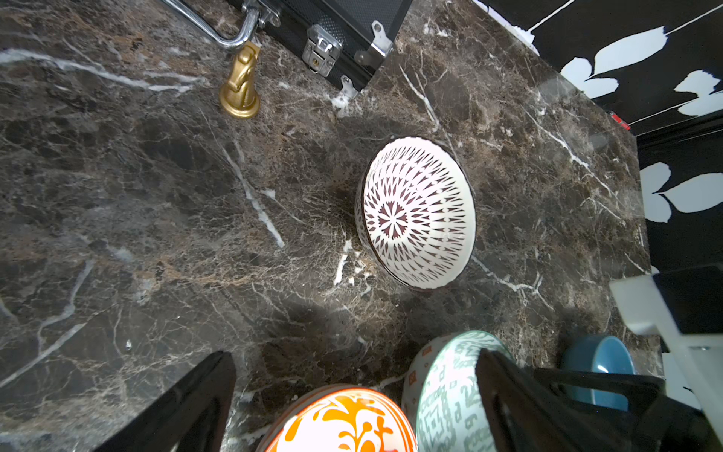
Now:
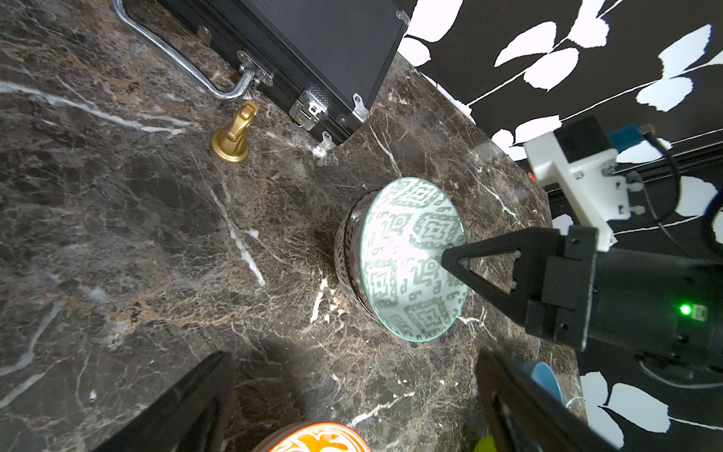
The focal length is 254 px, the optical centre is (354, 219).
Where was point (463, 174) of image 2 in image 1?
[519, 119]
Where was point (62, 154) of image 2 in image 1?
[77, 119]
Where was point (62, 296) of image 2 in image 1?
[92, 255]
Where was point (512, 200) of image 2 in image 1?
[585, 148]
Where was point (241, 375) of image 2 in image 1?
[264, 335]
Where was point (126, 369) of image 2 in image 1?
[155, 323]
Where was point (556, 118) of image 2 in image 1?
[659, 31]
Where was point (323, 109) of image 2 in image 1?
[335, 43]
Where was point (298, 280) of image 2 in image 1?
[320, 241]
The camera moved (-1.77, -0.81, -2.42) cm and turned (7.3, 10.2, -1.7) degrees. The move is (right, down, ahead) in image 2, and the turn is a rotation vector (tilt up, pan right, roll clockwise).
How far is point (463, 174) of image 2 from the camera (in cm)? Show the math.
Same point in image 1: (519, 119)
Lens distortion: small
Corrected for the turn = (519, 119) rotated by (-7.3, -10.2, 1.7) degrees = (458, 166)
Disparity in y = 166 - 174 = -8 px, too small to triangulate
Depth ≈ 45.7 cm
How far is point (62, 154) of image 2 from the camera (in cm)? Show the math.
Same point in image 1: (77, 119)
Lens distortion: small
Corrected for the turn = (77, 119) rotated by (-7.3, -10.2, 1.7) degrees = (-24, 125)
Disparity in x = -24 - 62 = -86 px
Pixels from centre = -24 - 354 = -378 px
Depth = (focal length · move right - pixels from centre · move ahead) / disparity = (254 · (-1.77) - (-378) · (-2.42)) / (-86) = (-449.58 - 914.76) / (-86) = -1364.34 / (-86) = 15.9 cm
